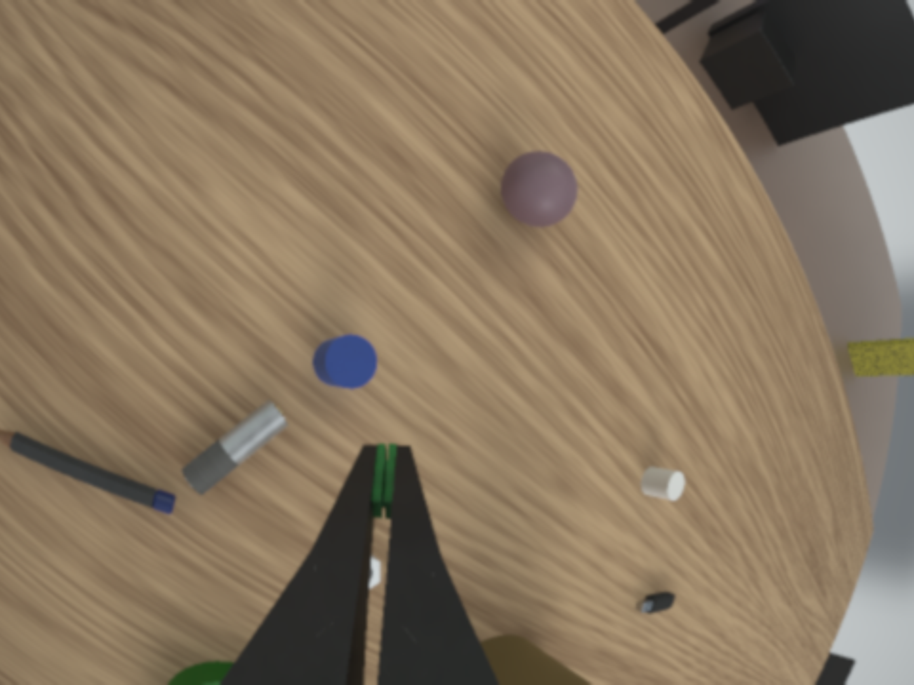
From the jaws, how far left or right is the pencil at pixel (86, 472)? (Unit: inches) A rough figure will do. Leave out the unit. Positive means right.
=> -5
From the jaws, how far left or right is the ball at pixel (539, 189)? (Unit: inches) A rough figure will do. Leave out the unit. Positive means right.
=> +3
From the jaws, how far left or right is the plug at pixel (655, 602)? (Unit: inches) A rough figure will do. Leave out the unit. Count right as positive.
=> +7
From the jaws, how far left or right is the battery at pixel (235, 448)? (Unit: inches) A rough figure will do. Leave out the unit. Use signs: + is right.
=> -3
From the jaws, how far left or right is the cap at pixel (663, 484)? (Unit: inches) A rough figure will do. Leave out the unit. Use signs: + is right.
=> +7
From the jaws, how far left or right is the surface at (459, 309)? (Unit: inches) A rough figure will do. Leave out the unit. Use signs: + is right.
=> +1
